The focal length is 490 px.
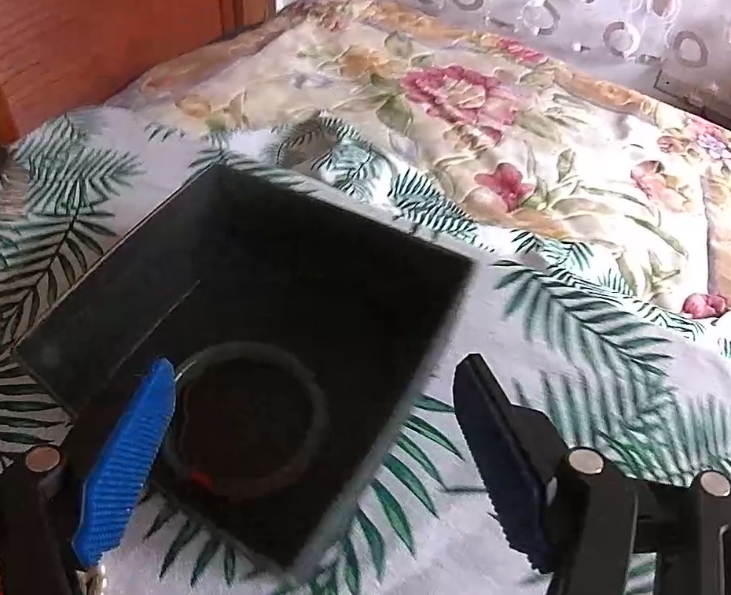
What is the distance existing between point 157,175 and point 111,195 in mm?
35

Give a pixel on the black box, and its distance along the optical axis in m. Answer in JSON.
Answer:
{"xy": [128, 308], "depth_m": 0.194}

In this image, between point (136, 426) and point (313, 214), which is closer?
point (136, 426)

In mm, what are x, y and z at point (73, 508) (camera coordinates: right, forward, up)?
(-47, 65, -37)

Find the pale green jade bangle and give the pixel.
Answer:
(250, 423)

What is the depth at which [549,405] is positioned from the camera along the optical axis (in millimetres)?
207

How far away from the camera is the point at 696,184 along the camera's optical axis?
2.680 ft

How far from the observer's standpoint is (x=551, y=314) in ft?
0.78

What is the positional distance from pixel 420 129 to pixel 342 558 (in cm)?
79.3

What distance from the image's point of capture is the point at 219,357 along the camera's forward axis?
0.681 ft

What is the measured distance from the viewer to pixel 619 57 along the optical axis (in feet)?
5.08

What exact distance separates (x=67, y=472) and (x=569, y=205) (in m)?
0.80

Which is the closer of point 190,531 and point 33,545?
point 33,545

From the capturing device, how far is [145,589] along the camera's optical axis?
0.15 meters

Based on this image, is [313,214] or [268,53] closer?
[313,214]

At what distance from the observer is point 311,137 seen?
78.8 centimetres

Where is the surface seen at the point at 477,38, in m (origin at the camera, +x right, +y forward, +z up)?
(0.315, 1.134, 0.674)

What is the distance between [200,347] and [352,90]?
2.743ft

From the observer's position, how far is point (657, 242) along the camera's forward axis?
0.70m
